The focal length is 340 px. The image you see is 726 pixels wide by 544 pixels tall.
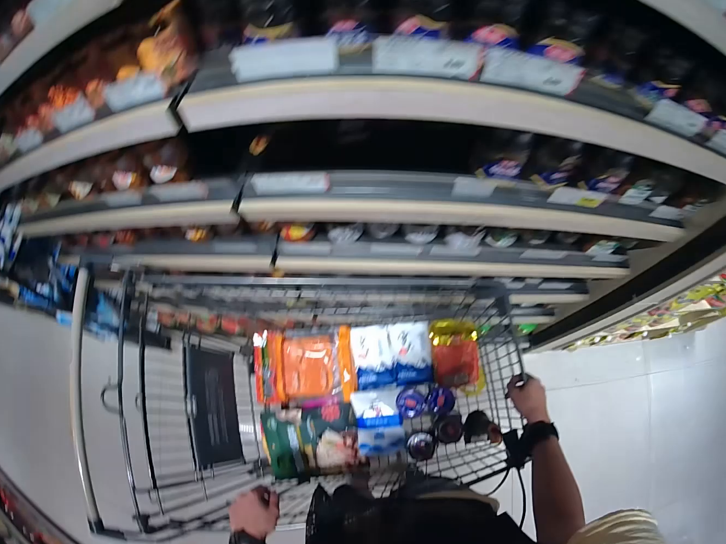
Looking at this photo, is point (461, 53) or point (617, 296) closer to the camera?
point (461, 53)

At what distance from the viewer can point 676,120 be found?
231mm

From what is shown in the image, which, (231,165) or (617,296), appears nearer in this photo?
(231,165)

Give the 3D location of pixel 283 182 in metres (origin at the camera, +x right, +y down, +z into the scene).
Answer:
(-0.113, -0.122, 0.446)

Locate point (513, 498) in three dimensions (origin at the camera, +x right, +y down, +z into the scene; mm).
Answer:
(223, 367, 408)

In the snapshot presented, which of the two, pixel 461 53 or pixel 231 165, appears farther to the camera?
pixel 231 165

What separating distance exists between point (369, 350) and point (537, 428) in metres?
0.47

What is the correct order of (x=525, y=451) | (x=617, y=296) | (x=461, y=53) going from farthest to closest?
1. (x=617, y=296)
2. (x=525, y=451)
3. (x=461, y=53)

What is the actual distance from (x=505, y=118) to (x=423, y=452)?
64.9cm

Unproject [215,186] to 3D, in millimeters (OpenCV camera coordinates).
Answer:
(-225, -124, 458)

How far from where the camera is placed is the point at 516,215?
45.1 centimetres

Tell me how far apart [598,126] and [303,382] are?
0.82 metres

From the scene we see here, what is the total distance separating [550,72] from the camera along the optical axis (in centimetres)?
23.9

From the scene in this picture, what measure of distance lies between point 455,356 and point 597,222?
438mm

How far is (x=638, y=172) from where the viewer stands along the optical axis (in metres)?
0.36

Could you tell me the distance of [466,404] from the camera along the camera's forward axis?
77.3 cm

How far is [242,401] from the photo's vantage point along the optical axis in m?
0.73

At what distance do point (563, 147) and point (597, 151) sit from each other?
61 mm

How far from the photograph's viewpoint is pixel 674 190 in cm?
37.4

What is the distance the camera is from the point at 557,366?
3.910ft

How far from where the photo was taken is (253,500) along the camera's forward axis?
0.42m

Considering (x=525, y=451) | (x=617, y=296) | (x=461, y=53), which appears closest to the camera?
(x=461, y=53)

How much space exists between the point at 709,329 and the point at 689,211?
1.60 meters
